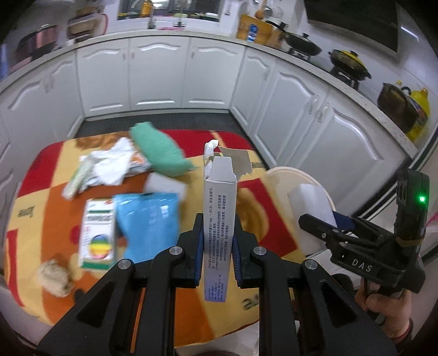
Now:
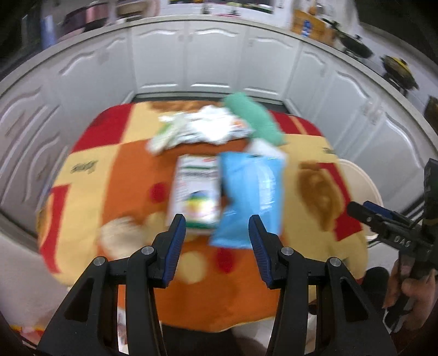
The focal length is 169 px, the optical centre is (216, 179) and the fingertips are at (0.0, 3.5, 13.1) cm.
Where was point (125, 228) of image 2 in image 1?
[51, 269]
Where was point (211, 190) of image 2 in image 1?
[108, 233]
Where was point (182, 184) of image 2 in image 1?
[86, 228]
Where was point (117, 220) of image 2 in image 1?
[48, 262]
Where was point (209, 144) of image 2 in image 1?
[110, 186]
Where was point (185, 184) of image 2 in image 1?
[88, 229]
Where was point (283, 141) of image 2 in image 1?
[190, 168]
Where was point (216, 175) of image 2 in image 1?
[112, 218]
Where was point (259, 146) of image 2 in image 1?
[154, 181]
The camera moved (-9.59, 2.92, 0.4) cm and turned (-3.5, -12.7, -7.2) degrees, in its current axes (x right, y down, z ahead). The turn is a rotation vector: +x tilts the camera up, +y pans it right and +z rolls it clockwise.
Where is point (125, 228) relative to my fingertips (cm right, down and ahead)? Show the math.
Match in image 1: (51, 269)
Lens distortion: too large to triangulate
Estimated depth ≈ 15.6 cm
Right of the camera ≈ -9.8 cm
Down from the camera ≈ 5.3 cm
Offset = (right, down, depth) - fingertips = (-9.8, 5.3, 15.6) - (0.0, 3.5, 13.1) = (-9.8, 1.8, 2.5) cm
Is that point where the fingertips would close? no
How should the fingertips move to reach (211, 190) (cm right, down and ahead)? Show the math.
Match in image 1: (108, 233)
Lens distortion: too large to triangulate
Estimated depth ≈ 20.0 cm
Right of the camera = (x - centre x) * depth / focal length = (211 - 216) * 20.0 / 169 = -0.6 cm
Down from the camera = (y - centre y) * depth / focal length = (190 - 179) * 20.0 / 169 = 1.3 cm
Offset = (right, down, depth) - fingertips = (-0.6, 1.3, 20.0) - (0.0, 3.5, 13.1) = (-0.6, -2.2, 6.9) cm
Is that point where the fingertips would close? no
